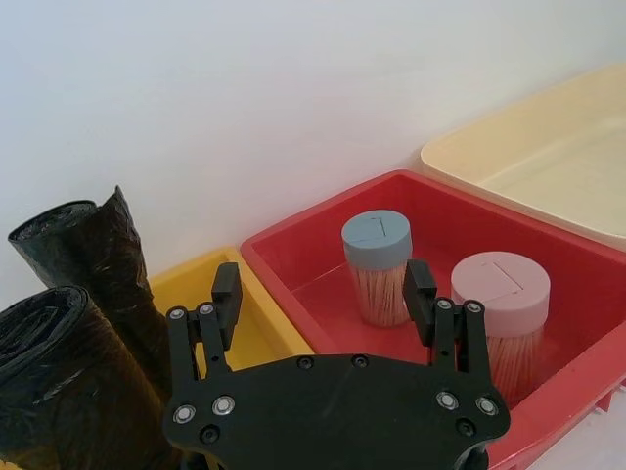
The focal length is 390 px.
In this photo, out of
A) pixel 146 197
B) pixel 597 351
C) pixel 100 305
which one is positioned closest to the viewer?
pixel 597 351

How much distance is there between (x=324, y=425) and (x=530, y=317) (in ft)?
0.48

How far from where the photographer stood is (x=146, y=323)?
0.825ft

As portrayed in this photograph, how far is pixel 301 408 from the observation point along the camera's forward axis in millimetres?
108

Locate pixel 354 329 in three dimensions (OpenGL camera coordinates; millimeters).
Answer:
(36, -78, -323)

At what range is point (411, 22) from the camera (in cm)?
36.5

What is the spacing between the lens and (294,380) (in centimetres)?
11.6

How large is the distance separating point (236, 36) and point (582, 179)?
415 mm

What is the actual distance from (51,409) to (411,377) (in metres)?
0.12

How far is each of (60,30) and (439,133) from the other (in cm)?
35.7

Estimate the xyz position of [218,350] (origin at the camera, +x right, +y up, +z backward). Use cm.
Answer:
(-3.4, -4.2, -14.2)

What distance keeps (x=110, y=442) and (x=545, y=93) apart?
1.797 feet

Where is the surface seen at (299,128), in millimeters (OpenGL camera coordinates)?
(-11, 96, -342)

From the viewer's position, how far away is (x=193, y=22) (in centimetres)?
28.0

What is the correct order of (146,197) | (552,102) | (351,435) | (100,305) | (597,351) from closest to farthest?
(351,435) → (597,351) → (100,305) → (146,197) → (552,102)

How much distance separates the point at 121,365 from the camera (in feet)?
0.50

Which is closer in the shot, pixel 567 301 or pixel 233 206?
pixel 567 301

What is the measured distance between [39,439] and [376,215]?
0.25 m

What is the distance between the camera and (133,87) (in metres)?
0.27

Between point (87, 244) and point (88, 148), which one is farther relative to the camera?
point (88, 148)

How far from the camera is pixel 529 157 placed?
48.7cm

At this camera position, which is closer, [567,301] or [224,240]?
[567,301]

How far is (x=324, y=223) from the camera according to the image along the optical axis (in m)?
0.37
